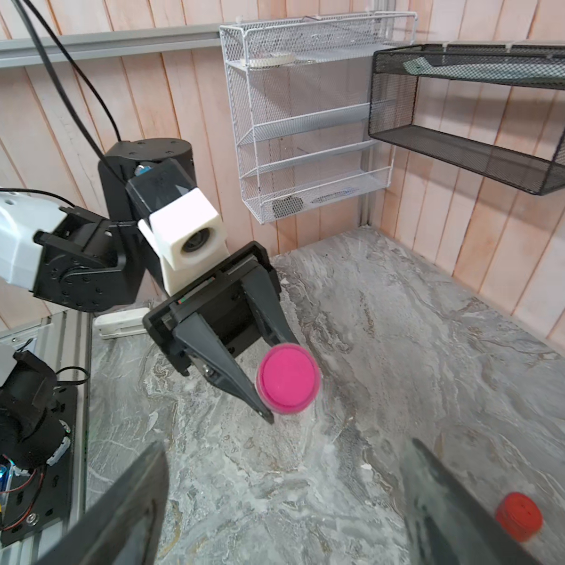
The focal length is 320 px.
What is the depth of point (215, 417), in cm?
47.0
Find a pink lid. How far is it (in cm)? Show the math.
Position in the image: (288, 381)
Endpoints: (258, 372), (319, 385)
Size in pixels = √((319 − 258)² + (385 − 372)²) = 62 px
Physical size ≈ 3.2 cm
Depth = focal length × physical size ÷ size in pixels = 320 × 3.2 ÷ 62 = 16.5 cm
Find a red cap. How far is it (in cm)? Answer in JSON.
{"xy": [517, 514], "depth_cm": 32.3}
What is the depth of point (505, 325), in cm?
56.4
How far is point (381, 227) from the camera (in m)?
0.879
